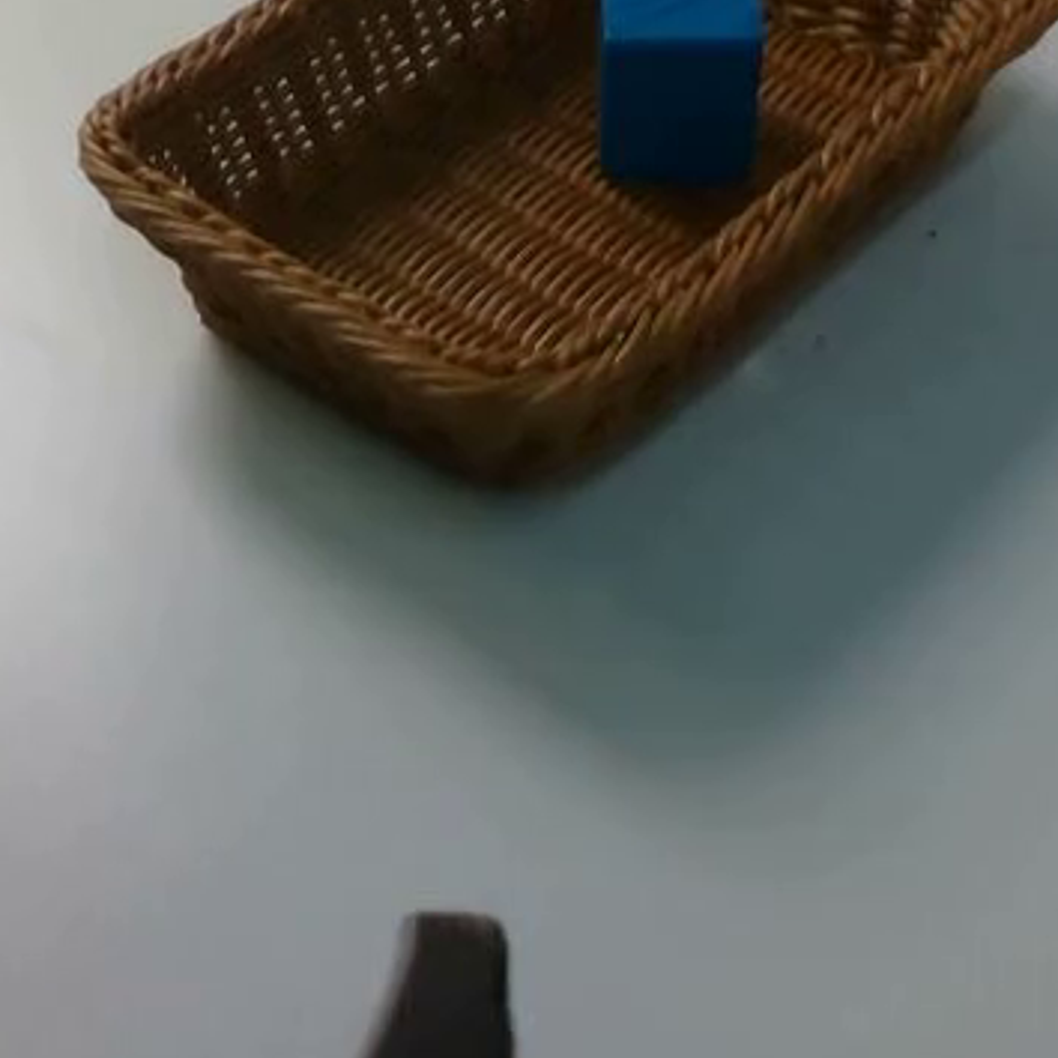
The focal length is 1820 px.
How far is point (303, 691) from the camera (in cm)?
49.4
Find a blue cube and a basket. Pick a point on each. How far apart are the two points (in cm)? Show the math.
Blue cube: pixel (679, 58), depth ≈ 58.3 cm
Basket: pixel (363, 168), depth ≈ 63.3 cm
Offset in the image plane ≈ 10.5 cm
Depth offset = 63.3 - 58.3 = 5.0 cm
Distance = √(offset in the image plane² + depth offset²) = √(10.5² + 5.0²) = 11.6 cm
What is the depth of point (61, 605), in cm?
52.0
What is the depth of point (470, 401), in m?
0.474
